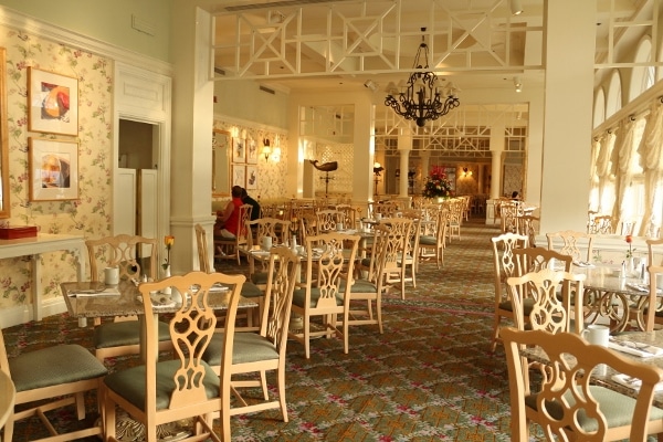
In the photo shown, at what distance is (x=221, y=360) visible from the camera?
3.10 m

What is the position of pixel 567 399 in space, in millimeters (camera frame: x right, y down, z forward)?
(1052, 796, 2723)

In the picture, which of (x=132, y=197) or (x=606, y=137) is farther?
(x=606, y=137)

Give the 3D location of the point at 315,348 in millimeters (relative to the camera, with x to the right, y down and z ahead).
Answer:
(-140, 1111, 5316)

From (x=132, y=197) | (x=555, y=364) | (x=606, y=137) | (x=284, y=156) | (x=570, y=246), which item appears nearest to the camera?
(x=555, y=364)

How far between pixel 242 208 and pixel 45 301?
4.28 metres

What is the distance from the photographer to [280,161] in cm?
1527

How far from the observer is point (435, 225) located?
11.2m

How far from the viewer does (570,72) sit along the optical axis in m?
6.58

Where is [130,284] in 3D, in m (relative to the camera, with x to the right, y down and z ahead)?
(-1.34, 0.42, 4.07)

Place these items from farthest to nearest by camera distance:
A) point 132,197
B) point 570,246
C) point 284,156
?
point 284,156
point 132,197
point 570,246

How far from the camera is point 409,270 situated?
9570mm

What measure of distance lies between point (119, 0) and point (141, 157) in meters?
2.35

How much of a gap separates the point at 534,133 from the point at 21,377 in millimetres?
13855

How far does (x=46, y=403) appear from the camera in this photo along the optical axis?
3730mm

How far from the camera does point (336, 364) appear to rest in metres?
4.90

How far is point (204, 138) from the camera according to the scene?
330 inches

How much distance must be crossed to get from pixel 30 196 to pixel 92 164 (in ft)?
3.31

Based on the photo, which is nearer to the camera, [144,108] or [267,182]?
[144,108]

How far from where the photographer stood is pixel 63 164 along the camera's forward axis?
6.50 m

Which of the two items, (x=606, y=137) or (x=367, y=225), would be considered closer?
(x=367, y=225)

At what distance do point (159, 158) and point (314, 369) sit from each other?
444cm

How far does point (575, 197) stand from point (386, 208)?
580 cm
